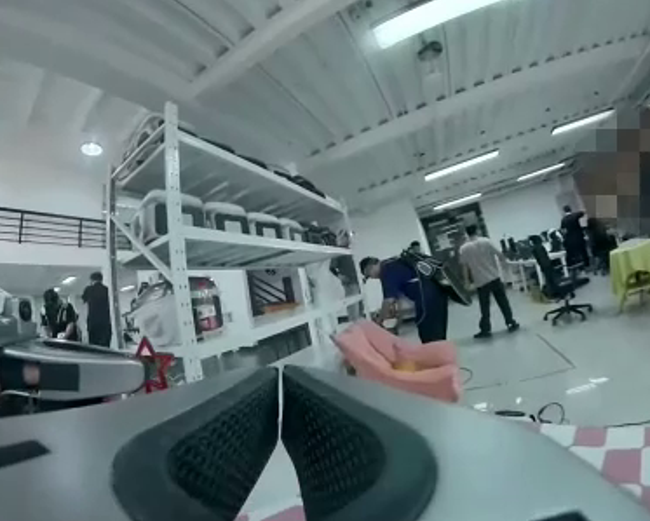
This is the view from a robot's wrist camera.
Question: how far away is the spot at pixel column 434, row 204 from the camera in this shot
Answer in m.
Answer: It's about 5.46 m away.

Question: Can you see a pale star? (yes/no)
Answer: No.

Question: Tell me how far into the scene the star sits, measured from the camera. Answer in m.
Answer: That's 0.17 m.

